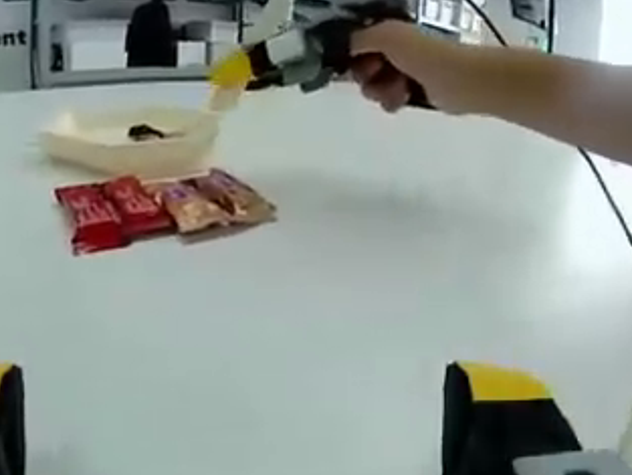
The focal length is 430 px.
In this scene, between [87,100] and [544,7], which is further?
[544,7]

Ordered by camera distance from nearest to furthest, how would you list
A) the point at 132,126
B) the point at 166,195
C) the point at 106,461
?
the point at 106,461, the point at 166,195, the point at 132,126

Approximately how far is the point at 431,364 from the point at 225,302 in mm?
116

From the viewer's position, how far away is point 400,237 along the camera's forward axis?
1.105 ft

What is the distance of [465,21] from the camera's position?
13.037 feet

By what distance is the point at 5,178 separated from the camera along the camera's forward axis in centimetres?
34.6

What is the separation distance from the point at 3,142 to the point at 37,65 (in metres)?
1.802

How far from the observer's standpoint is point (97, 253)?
0.255 meters

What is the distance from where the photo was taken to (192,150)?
1.303ft

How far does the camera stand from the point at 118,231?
0.268 meters

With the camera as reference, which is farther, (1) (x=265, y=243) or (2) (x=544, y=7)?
(2) (x=544, y=7)

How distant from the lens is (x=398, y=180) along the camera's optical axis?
18.81 inches

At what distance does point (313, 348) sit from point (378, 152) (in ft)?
1.402

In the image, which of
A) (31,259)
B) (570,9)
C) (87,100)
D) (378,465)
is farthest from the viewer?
(570,9)

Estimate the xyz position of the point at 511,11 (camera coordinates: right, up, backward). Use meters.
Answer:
(1.029, 1.047, -1.734)

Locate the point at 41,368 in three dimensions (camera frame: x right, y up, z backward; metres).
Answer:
(-0.119, -0.064, -0.157)

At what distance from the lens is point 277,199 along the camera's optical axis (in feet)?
1.256

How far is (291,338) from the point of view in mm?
212

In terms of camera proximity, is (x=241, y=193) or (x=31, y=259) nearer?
(x=31, y=259)

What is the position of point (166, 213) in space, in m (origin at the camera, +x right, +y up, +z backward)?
(-0.108, 0.017, -0.295)

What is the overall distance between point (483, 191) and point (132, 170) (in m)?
0.389

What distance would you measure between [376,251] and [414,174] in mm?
222
